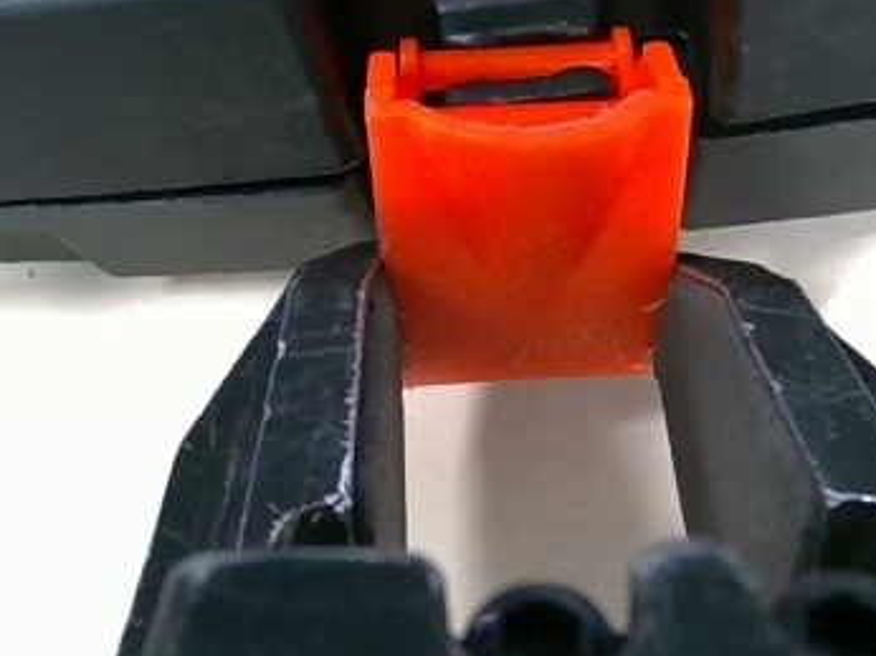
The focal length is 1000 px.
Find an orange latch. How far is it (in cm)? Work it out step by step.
Position in the image: (525, 163)
Endpoints: (379, 215), (682, 198)
Size in the image = √((682 − 379)² + (215 − 198)²) = 303 px
True size ≈ 2.7 cm
Depth = focal length × true size / size in the image = 1000 × 2.7 / 303 = 8.9 cm
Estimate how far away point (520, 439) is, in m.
0.113
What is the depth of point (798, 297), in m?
0.082
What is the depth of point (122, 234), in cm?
11.6
